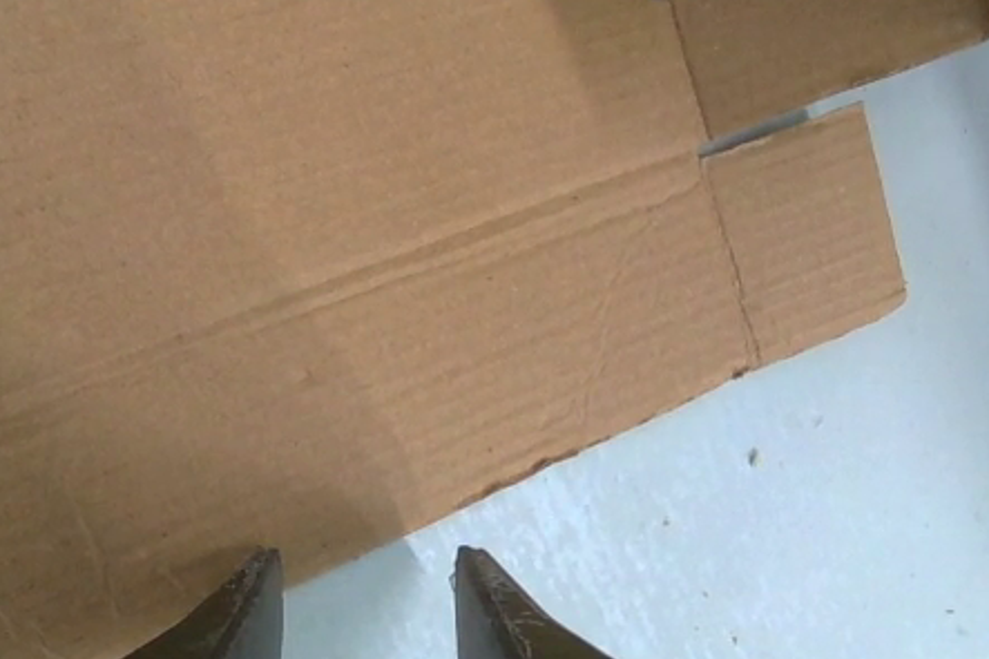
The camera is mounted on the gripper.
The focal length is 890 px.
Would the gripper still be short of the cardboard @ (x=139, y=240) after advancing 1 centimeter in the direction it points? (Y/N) Y.
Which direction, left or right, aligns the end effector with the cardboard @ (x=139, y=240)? left
